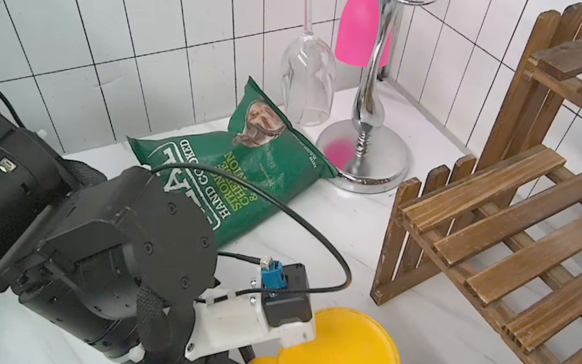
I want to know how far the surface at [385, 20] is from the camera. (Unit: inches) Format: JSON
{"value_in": 21.8}
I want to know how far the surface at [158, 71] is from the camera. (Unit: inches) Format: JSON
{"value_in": 28.6}
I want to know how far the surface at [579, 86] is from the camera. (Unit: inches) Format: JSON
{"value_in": 13.6}
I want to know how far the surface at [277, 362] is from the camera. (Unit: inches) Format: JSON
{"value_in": 12.7}
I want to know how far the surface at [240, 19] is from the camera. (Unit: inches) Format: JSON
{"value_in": 28.9}
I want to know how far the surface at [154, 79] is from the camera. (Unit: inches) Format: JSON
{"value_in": 28.8}
